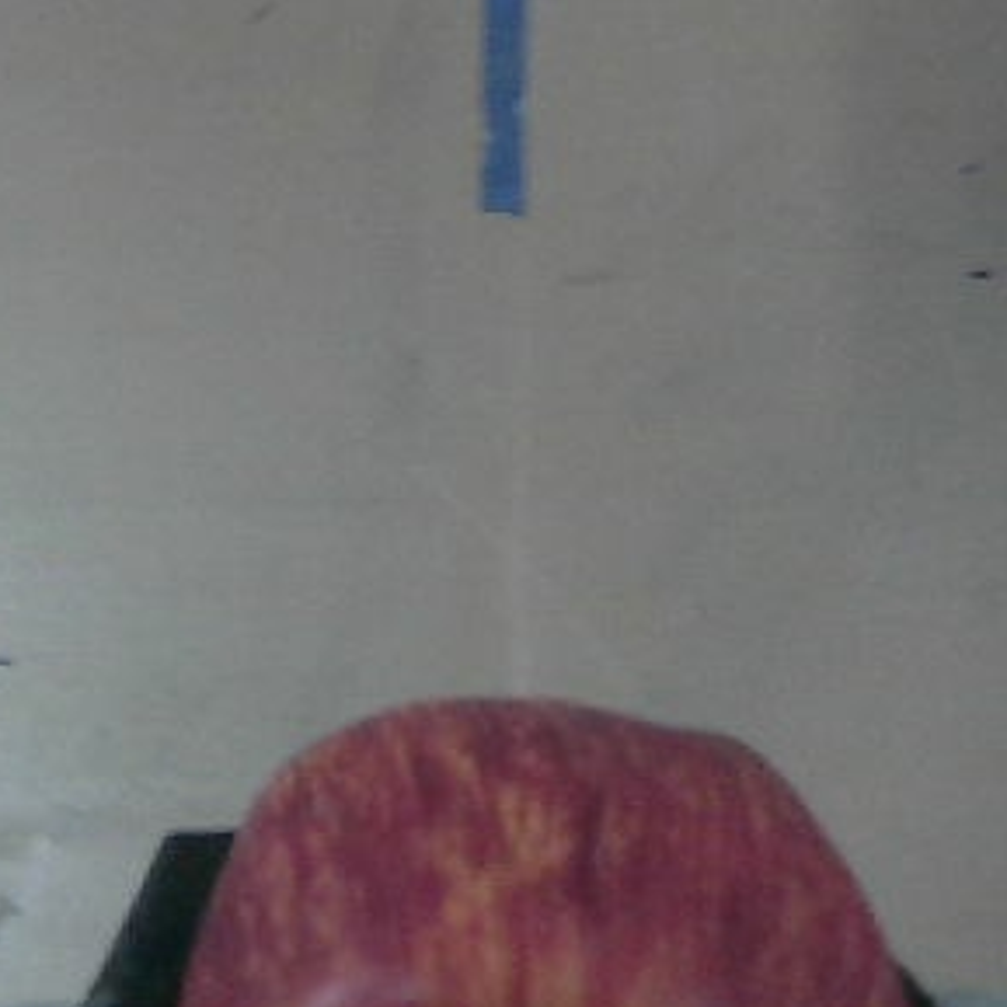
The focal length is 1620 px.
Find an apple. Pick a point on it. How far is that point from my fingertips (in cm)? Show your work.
Where the fingertips would meet: at (472, 919), depth ≈ 16.0 cm
Apple: at (527, 932), depth ≈ 11.8 cm
Ahead = object depth - fingertip depth = 11.8 - 16.0 = -4.2 cm
Right of the fingertips ≈ 0.1 cm
Down from the fingertips ≈ -1.4 cm
Total distance = sqrt(ahead^2 + right^2 + down^2) = sqrt((-4.2)^2 + 0.1^2 + (-1.4)^2) = 4.4 cm
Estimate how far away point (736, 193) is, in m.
0.365
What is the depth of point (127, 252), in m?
0.367
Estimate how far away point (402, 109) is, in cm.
36.4
